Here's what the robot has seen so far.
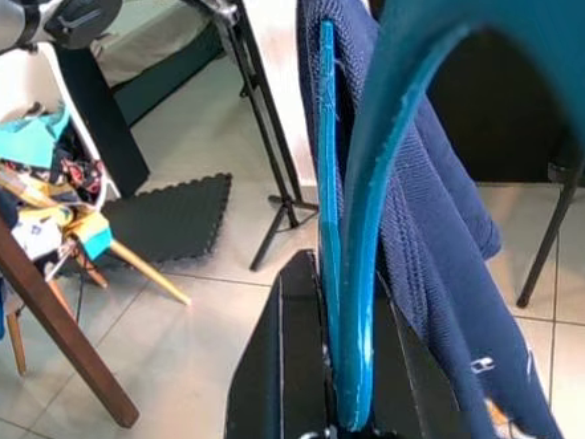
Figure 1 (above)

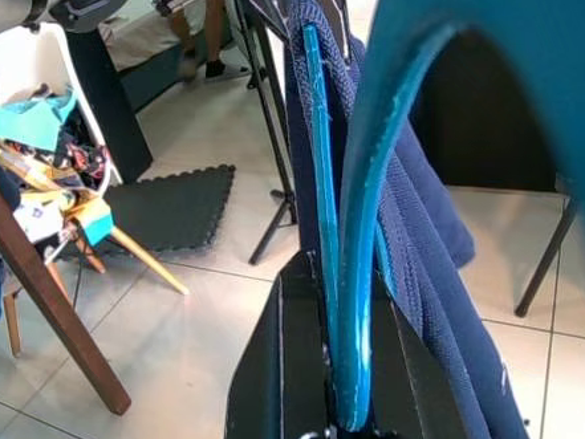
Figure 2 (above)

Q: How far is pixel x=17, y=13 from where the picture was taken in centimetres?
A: Along the camera's viewing axis, pixel x=17, y=13 is 31.6 cm out.
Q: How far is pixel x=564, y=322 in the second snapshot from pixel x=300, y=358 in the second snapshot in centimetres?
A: The real-world distance between pixel x=564, y=322 in the second snapshot and pixel x=300, y=358 in the second snapshot is approximately 129.1 cm.
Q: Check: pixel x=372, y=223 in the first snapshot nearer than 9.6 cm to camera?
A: Yep.
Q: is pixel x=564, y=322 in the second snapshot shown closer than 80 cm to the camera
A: Nope.
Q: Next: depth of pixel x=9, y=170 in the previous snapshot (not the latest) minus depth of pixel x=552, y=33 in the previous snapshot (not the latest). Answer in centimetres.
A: The extra depth of pixel x=9, y=170 in the previous snapshot (not the latest) over pixel x=552, y=33 in the previous snapshot (not the latest) is 89.0 cm.
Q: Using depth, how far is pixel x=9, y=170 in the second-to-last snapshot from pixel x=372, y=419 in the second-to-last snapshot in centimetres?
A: Straight-line distance, pixel x=9, y=170 in the second-to-last snapshot to pixel x=372, y=419 in the second-to-last snapshot: 102.3 cm.
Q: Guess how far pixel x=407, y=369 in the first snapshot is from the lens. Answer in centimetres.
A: The z-distance from the camera to pixel x=407, y=369 in the first snapshot is 7.3 cm.
